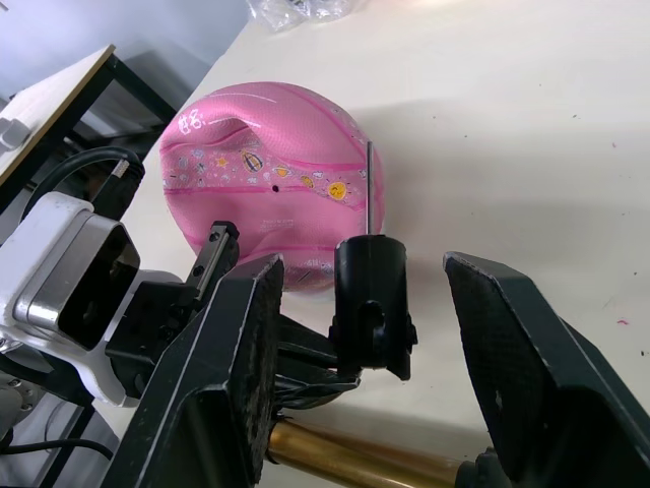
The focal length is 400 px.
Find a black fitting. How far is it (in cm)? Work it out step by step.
Pixel: (370, 300)
Edges: (370, 367), (380, 235)
Apparent span = √((380 - 370)² + (367 - 235)²) = 132 px
True span ≈ 3.3 cm
Depth = focal length · true span / apparent span = 400 · 3.3 / 132 = 10.0 cm
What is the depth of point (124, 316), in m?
0.167
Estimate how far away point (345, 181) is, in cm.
24.5
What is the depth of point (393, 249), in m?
0.105
